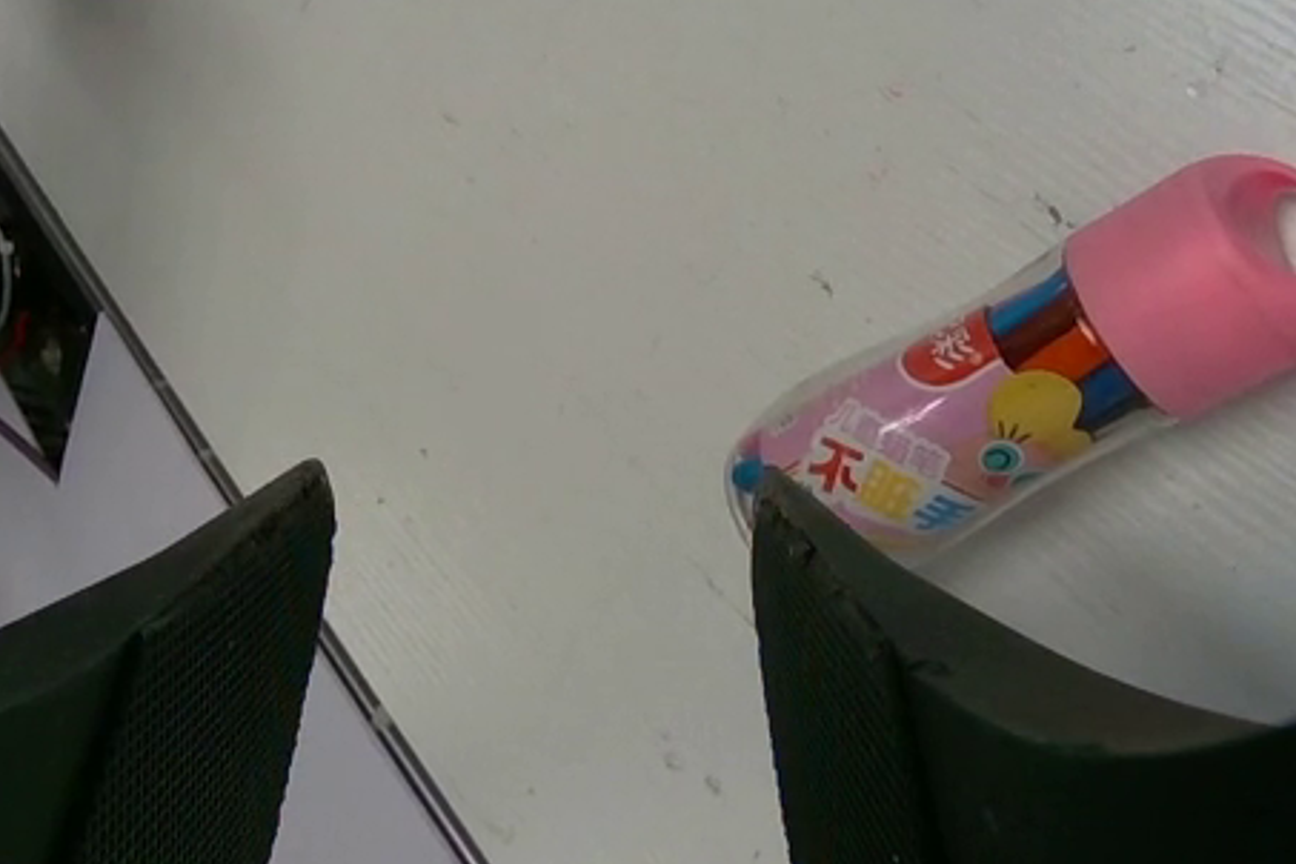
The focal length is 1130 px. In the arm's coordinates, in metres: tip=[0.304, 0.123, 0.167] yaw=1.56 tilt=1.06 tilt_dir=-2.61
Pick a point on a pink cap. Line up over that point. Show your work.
Pink cap: at (1194, 296)
Where the gripper would land: (930, 429)
Error right in the picture ≈ 0.050 m
Error up in the picture ≈ 0.028 m
Picture right, in the arm's axes = (cos(yaw), sin(yaw)) = (cos(1.56), sin(1.56)) = (0.011, 1.000)
Picture up, in the arm's axes = (-sin(yaw), cos(yaw)) = (-1.000, 0.011)
Move = error right × picture right + error up × picture up = 0.050 × (0.011, 1.000) + 0.028 × (-1.000, 0.011) = (-0.027, 0.050) m
New position = tip + move = (0.304, 0.123) + (-0.027, 0.050) = (0.277, 0.173) m
Length of the move = √((-0.027)² + 0.050²) = 0.057 m
Lined up already (within 0.02 m)? 0.057 ≥ 0.02, so no
